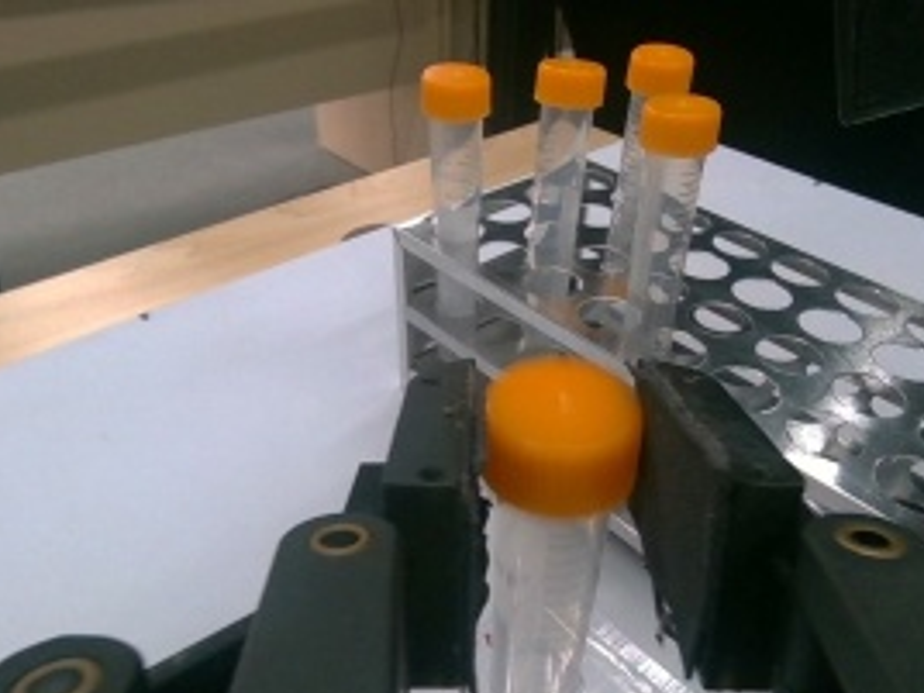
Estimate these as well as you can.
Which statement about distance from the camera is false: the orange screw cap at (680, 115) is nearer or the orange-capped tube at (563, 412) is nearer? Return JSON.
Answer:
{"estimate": "the orange screw cap is nearer"}
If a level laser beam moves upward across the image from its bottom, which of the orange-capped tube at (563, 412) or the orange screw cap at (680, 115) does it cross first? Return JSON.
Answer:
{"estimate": "the orange-capped tube"}
